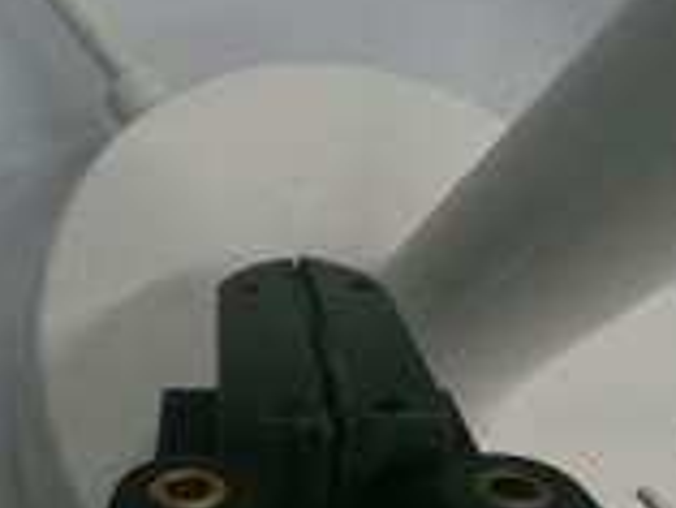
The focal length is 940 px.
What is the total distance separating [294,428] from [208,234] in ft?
0.178

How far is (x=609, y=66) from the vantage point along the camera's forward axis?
8.1 centimetres

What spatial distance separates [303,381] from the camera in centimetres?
8.0

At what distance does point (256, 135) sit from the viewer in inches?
5.36

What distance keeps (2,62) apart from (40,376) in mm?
76

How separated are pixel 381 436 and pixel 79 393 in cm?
4.6

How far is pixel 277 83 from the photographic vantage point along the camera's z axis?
0.142 meters

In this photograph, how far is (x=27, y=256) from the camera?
0.144 m

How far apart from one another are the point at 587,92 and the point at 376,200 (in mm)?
59

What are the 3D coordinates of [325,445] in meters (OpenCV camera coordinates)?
(-0.001, 0.015, 0.075)

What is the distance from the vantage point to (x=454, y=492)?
0.236ft

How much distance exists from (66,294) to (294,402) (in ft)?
0.152

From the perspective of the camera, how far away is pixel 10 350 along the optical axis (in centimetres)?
13.5

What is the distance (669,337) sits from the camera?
0.150 meters

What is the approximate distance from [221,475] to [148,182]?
0.206 feet

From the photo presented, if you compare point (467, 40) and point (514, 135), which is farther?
point (467, 40)

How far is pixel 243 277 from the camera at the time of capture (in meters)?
0.112

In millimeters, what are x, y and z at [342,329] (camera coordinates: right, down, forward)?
(0, 7, 88)

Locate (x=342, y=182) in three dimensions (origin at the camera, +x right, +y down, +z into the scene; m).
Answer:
(0.000, -0.010, 0.138)
